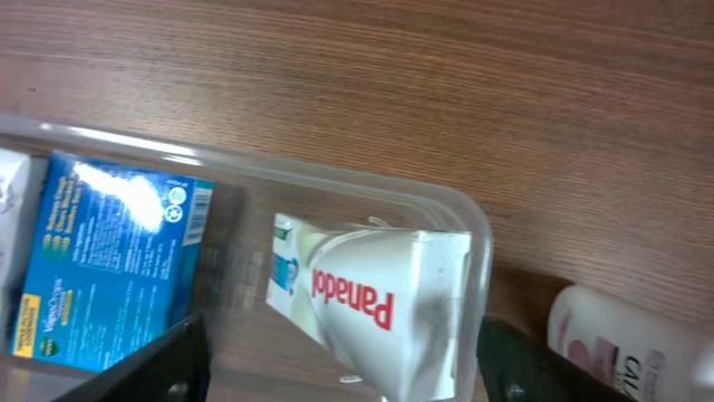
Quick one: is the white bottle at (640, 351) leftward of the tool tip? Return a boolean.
false

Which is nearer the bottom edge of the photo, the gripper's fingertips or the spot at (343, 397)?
the spot at (343, 397)

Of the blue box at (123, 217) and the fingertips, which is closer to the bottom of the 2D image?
the fingertips

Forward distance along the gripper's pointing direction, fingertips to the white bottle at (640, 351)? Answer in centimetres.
2.9 cm

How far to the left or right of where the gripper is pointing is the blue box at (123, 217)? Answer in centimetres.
left: 12.0 cm

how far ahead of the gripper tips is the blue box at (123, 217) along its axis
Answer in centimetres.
9.3 cm

